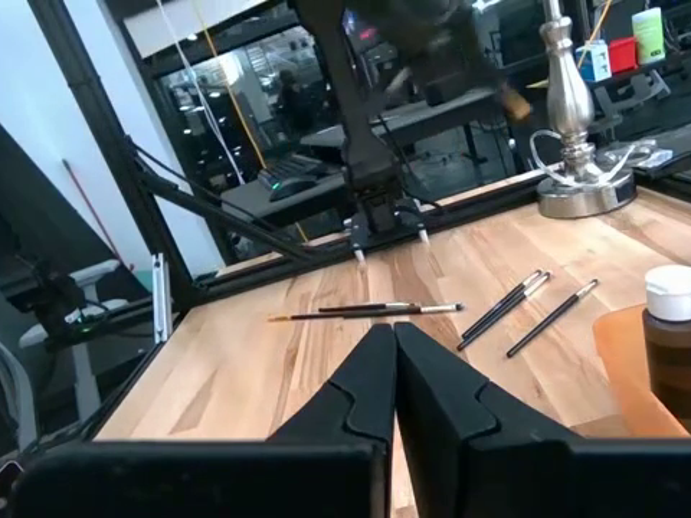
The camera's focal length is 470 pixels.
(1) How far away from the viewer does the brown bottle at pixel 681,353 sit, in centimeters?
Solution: 24.8 centimeters
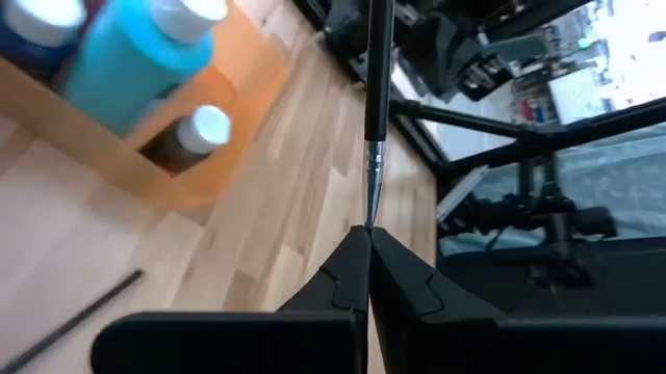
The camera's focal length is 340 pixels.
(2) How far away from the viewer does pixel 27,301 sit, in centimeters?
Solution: 20.1 centimeters
